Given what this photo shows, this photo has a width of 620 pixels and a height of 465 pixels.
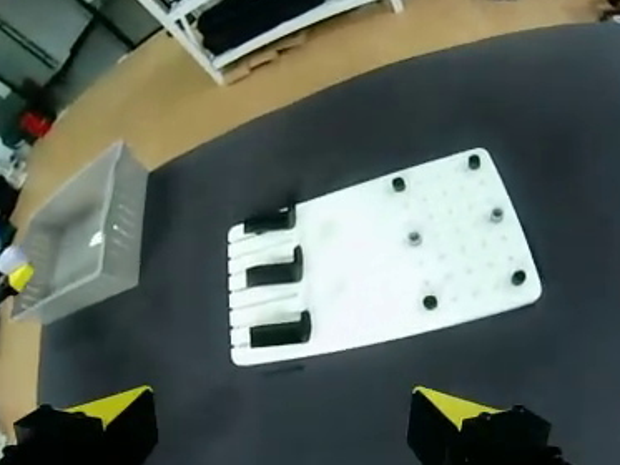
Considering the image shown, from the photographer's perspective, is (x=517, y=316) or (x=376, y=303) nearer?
(x=517, y=316)

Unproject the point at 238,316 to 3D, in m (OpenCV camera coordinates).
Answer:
(-0.074, 0.086, 0.352)

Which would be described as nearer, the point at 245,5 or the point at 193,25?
the point at 245,5

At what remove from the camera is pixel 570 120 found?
0.960ft

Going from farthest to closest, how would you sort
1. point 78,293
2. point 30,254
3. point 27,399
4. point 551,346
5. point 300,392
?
point 27,399, point 30,254, point 78,293, point 300,392, point 551,346

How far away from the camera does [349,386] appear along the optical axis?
0.282 meters

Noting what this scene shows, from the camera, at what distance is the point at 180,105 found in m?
2.050

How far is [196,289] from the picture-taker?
397mm

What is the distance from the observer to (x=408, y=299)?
0.290 m

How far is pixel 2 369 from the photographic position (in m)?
1.770

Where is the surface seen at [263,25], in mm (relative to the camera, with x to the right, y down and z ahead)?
(-244, -1166, 1713)

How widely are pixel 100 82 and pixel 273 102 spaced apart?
284.9 centimetres

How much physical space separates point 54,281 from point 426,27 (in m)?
1.829

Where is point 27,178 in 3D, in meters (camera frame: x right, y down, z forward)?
(-3.354, -0.765, 3.192)

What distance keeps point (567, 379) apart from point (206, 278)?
0.386 m

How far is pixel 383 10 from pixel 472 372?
199.8cm

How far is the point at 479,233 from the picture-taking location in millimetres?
287

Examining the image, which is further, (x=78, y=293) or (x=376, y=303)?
(x=78, y=293)

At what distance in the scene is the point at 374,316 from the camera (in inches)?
11.65

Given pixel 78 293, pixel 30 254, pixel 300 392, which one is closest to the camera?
pixel 300 392

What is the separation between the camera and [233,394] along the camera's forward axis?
12.67 inches

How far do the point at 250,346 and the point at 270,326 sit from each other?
0.027 meters

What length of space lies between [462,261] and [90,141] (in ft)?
10.211
